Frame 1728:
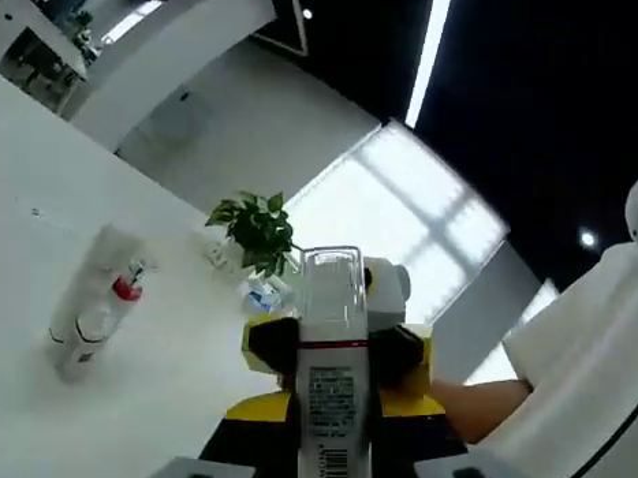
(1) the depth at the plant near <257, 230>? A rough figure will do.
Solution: Around 1.1 m.
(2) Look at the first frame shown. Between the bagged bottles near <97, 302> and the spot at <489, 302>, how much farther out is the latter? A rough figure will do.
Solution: Around 2.1 m.
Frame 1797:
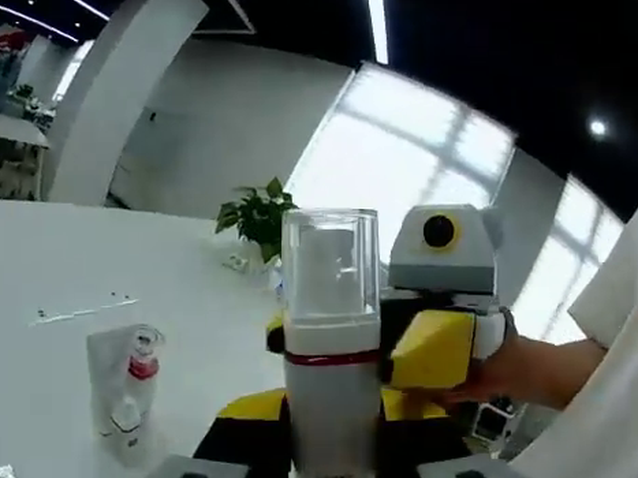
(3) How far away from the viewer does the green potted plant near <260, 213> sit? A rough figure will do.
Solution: Around 1.0 m.
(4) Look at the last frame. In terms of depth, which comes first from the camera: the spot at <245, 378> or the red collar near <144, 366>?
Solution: The red collar near <144, 366>.
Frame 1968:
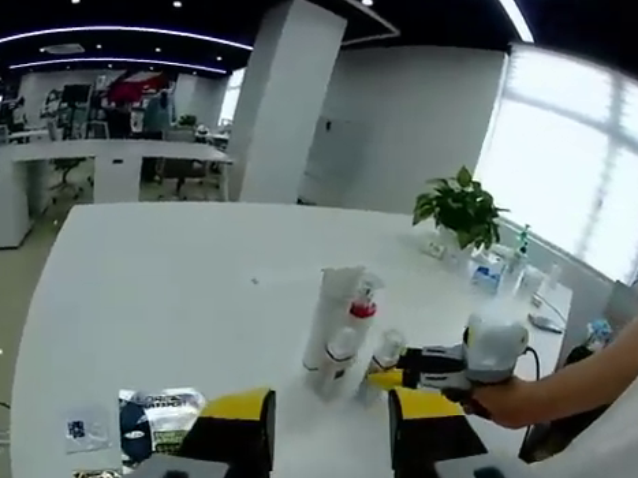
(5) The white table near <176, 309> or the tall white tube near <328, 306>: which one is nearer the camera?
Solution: The tall white tube.
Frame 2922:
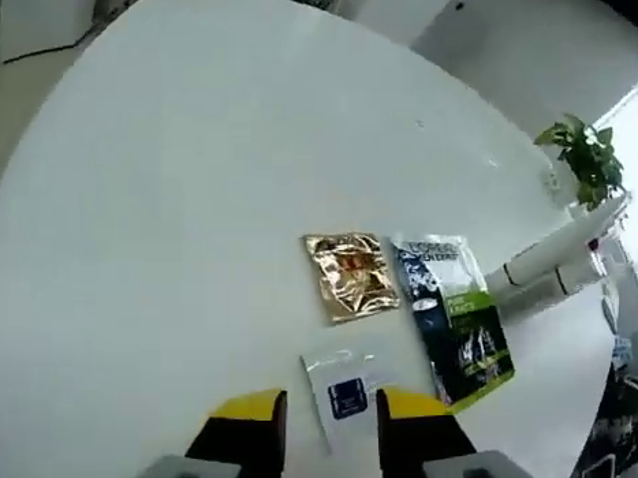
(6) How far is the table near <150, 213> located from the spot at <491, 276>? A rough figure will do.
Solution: Around 0.3 m.
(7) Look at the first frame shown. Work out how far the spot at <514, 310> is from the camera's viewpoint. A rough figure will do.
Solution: Around 2.3 m.
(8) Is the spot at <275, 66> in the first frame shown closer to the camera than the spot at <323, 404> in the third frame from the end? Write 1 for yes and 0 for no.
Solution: 0
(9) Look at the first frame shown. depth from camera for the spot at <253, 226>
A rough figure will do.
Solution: Around 1.1 m.
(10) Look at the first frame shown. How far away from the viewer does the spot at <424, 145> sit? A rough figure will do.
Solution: Around 2.7 m.
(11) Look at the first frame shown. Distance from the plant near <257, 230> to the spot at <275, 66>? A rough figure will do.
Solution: Around 2.9 m.
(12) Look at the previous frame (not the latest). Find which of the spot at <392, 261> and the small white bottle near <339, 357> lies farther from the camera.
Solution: The spot at <392, 261>.
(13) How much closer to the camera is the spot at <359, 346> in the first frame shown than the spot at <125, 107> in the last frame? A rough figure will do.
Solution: 0.1 m.
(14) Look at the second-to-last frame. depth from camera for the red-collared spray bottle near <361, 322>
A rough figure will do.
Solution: Around 0.4 m.
